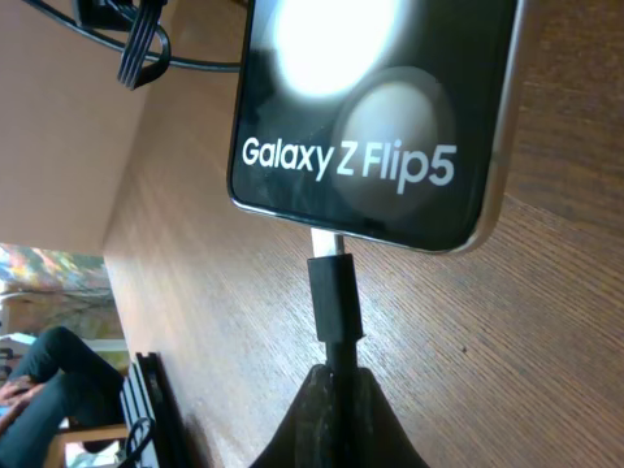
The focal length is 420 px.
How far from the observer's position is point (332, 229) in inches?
3.42

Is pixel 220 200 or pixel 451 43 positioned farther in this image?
pixel 220 200

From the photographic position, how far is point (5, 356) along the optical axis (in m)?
1.637

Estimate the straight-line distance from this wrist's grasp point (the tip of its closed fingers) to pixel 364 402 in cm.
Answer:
2.2

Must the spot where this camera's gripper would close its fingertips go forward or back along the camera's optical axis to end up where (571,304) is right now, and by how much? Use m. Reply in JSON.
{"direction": "forward", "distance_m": 0.056}

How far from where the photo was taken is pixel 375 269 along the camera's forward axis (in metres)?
0.234

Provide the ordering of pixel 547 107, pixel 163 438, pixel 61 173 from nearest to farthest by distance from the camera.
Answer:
pixel 547 107 → pixel 163 438 → pixel 61 173

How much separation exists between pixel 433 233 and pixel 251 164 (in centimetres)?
5.2

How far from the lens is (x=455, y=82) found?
6.9 cm

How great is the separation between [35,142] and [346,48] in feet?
2.263

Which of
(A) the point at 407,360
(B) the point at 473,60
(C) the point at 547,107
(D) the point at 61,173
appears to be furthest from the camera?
(D) the point at 61,173

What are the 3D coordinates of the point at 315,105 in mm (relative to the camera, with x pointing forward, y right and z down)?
(91, 1, -27)

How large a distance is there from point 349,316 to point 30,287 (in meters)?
2.176

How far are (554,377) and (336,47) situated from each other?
14.3cm

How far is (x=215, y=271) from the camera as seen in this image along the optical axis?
1.291 feet

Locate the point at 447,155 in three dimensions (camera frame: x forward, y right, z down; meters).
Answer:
(0.070, 0.023, -0.013)

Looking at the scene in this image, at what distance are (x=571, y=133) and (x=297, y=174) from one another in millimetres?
131

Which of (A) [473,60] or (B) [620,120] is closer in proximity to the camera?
(A) [473,60]

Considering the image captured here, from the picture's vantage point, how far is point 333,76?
3.44 inches

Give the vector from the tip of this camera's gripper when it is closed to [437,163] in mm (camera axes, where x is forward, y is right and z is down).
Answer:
(-24, 13, -47)

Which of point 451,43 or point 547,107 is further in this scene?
point 547,107

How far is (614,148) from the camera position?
148 mm

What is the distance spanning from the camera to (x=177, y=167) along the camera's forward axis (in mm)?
519

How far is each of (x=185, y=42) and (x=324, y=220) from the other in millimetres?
569

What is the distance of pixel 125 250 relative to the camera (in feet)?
2.084

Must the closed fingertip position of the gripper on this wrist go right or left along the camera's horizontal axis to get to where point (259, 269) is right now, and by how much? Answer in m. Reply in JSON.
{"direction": "left", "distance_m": 0.048}

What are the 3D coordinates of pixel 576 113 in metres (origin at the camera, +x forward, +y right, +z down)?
(0.161, 0.107, -0.049)
